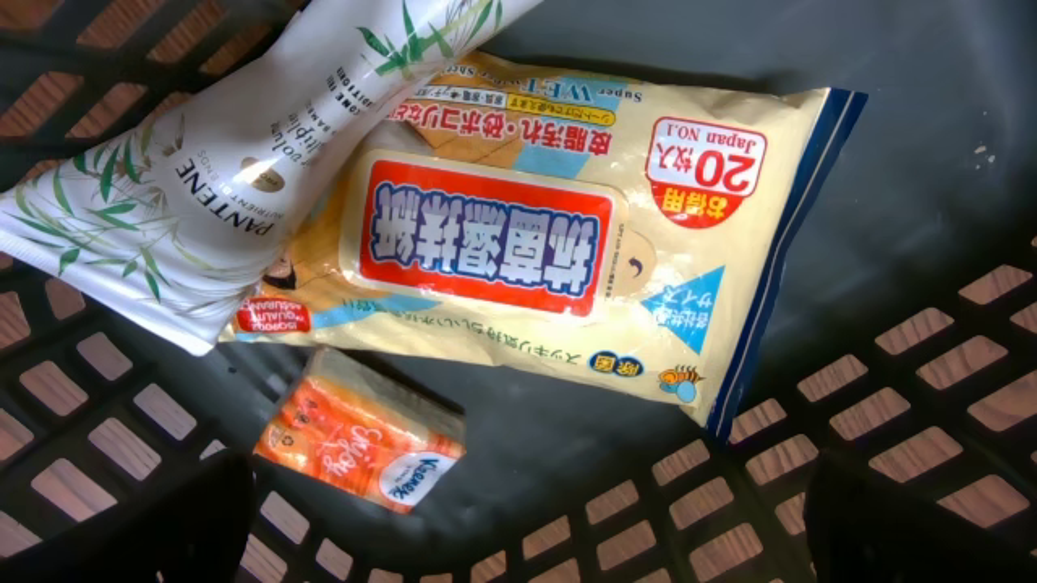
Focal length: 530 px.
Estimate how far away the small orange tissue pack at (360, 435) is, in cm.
22.2
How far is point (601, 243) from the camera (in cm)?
17.6
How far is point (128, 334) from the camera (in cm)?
21.7
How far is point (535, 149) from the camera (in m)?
0.17
